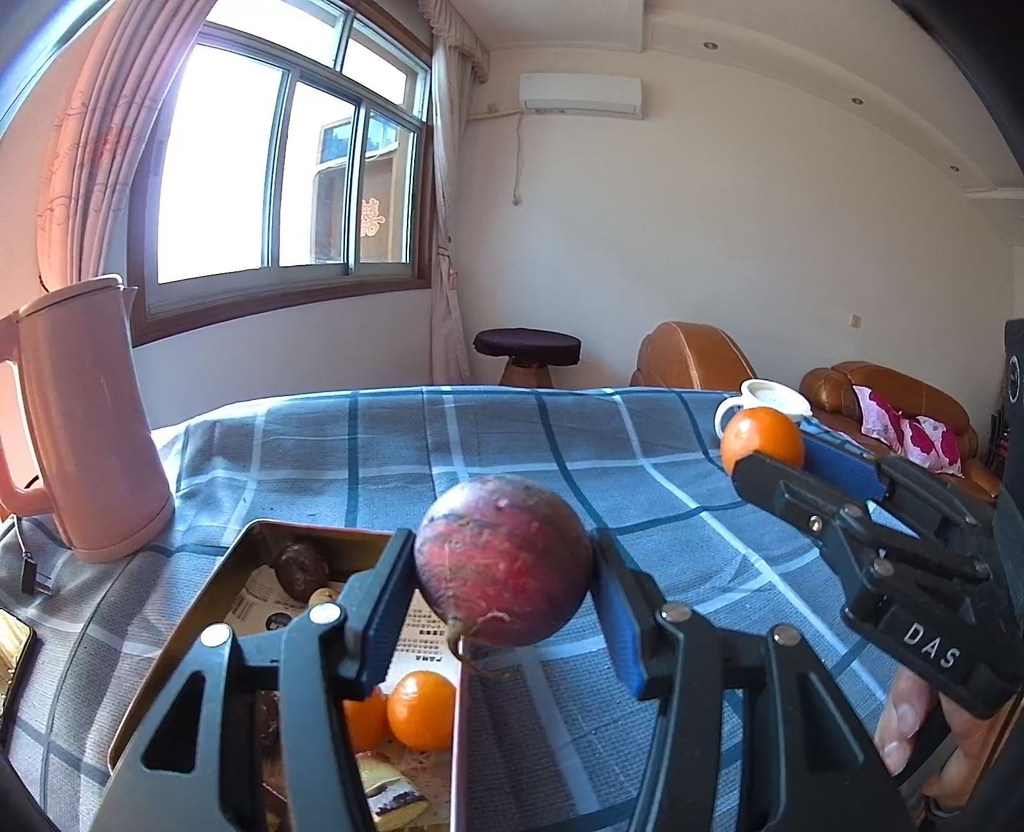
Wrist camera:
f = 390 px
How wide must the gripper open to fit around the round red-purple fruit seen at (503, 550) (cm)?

It's about 4.7 centimetres across.

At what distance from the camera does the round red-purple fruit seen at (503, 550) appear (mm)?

Depth: 91 millimetres.

